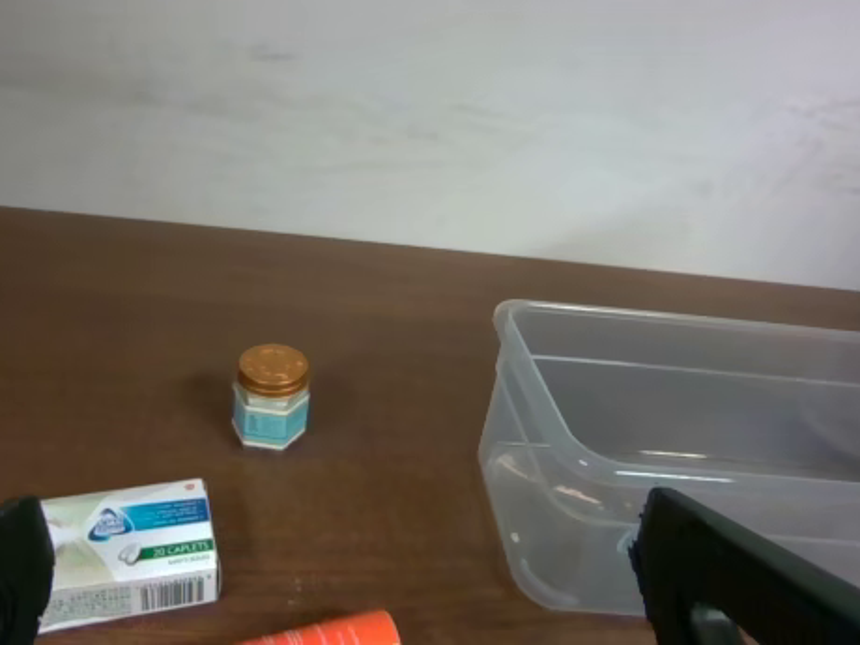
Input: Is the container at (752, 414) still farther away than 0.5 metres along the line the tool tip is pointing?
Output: No
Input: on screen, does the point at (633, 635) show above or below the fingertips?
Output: Below
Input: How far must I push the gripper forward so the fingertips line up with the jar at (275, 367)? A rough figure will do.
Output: 0.22 metres
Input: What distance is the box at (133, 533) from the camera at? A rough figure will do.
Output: 0.26 metres
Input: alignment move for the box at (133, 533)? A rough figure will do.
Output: Left by 0.09 metres, down by 0.13 metres
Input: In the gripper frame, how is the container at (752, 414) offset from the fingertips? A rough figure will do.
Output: Right by 0.25 metres, down by 0.15 metres, forward by 0.23 metres
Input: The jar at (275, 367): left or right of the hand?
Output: Left
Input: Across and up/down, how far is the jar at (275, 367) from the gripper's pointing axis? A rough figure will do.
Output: Left by 0.04 metres, down by 0.11 metres
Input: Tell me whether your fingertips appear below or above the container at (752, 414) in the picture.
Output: Below
